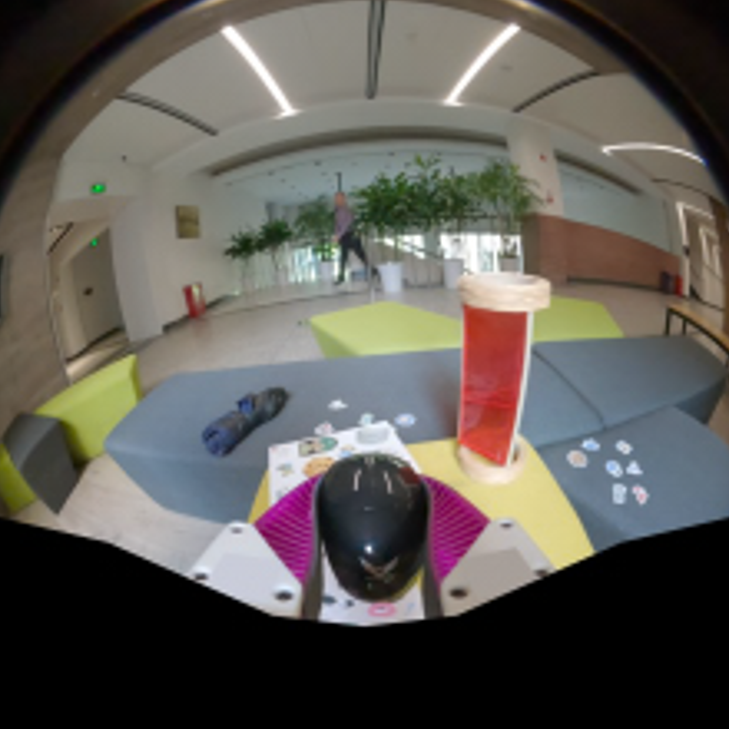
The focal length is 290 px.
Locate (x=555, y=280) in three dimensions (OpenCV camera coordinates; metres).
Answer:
(3.229, -1.431, 3.981)

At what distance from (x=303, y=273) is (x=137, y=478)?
605.6 centimetres

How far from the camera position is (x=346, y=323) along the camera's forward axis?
127.1 cm

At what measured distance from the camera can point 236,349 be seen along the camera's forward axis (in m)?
2.530

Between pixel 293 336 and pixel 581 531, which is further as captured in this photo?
pixel 293 336

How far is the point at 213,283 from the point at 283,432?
5.952 m

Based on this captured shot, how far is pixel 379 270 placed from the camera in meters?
3.910

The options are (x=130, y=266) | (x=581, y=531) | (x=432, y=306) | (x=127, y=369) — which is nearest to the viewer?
(x=581, y=531)

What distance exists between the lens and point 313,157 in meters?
4.676

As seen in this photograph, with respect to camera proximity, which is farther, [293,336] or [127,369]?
[293,336]

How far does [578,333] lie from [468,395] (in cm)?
90.6

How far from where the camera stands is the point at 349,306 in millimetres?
3565

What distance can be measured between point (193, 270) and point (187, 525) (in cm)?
535.9

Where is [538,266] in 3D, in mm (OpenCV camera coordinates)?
(2892, -1624, 3990)

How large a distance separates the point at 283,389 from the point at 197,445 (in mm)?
248

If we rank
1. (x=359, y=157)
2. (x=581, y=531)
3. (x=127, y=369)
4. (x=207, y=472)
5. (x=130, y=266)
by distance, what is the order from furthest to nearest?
(x=359, y=157) > (x=130, y=266) > (x=127, y=369) > (x=207, y=472) > (x=581, y=531)

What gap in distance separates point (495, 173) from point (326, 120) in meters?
2.848

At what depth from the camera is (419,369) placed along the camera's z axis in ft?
2.522

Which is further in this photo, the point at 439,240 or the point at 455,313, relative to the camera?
the point at 439,240

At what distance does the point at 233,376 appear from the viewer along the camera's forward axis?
0.876 metres

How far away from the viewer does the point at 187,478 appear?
56.8cm

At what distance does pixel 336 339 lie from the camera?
43.97 inches

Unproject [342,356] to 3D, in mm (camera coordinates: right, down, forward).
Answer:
(-81, -31, 1093)
